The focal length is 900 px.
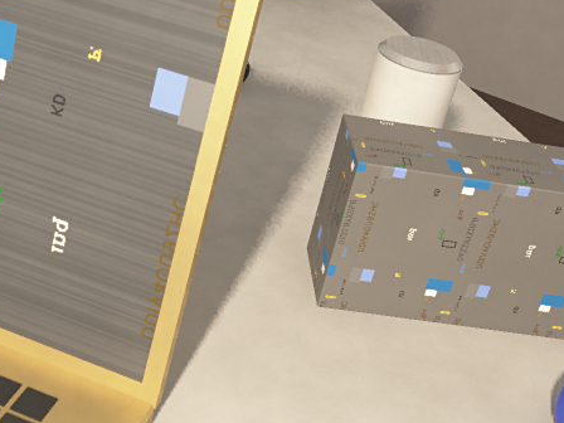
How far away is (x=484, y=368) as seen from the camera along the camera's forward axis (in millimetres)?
524

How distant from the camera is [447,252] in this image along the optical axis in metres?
0.525

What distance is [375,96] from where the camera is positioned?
56.2cm

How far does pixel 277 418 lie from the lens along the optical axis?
0.451 meters

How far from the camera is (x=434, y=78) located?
544 mm

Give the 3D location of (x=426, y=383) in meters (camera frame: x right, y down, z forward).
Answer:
(0.078, 0.094, 0.501)

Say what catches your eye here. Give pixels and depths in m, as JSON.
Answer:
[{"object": "box", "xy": [472, 229], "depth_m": 0.518}]

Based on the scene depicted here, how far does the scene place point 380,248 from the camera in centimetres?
52.0

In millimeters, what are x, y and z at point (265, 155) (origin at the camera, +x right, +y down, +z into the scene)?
(-13, -43, 694)

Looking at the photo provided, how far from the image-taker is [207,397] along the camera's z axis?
45.2cm

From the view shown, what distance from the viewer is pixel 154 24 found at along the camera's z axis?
1.227 feet
